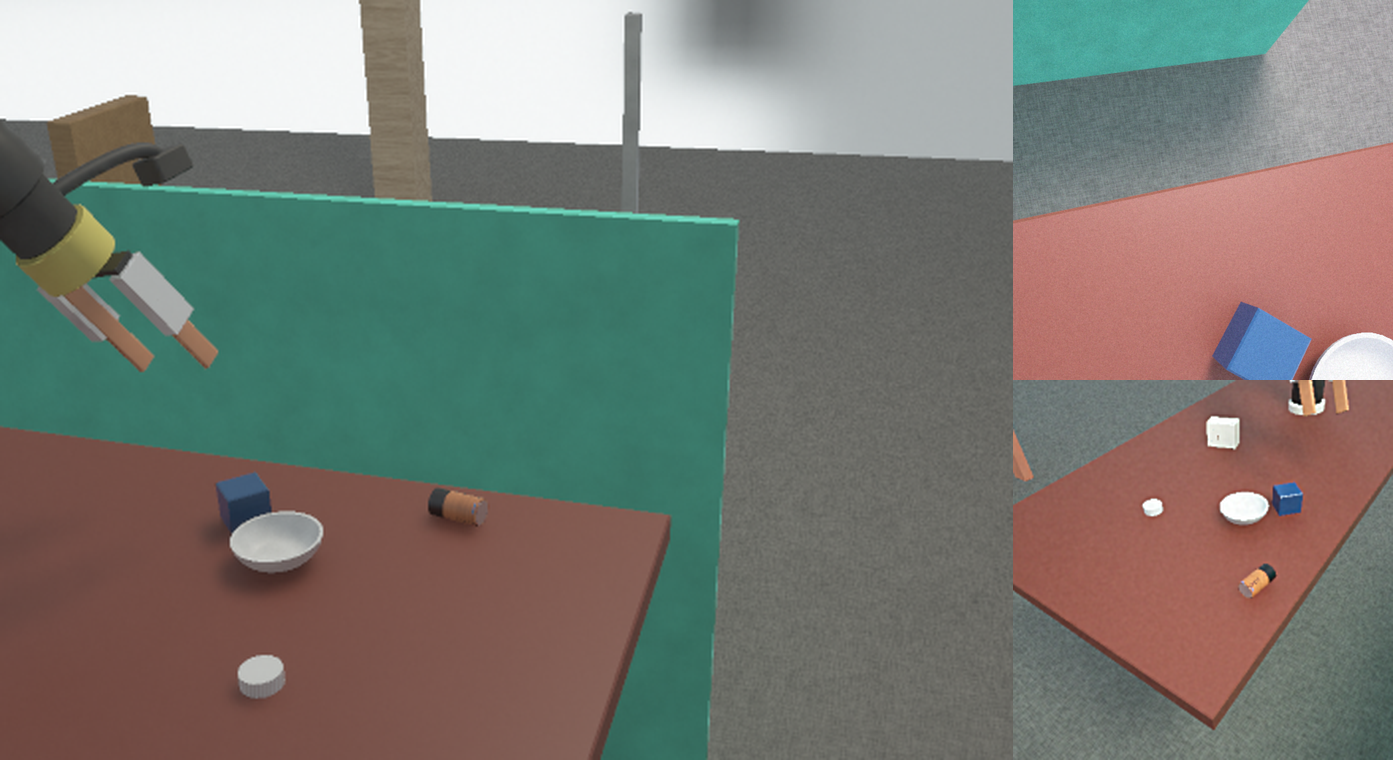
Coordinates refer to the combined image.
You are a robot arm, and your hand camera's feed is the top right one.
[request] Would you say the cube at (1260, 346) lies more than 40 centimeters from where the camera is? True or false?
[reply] False.
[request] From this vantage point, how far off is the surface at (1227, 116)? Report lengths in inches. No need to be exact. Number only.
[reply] 42
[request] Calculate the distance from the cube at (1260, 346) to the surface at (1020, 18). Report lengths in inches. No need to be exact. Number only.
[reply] 26
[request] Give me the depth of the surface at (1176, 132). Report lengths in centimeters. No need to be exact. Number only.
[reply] 105
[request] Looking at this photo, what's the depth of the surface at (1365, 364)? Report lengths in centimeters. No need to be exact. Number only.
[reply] 31
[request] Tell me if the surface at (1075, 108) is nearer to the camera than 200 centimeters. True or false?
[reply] True.
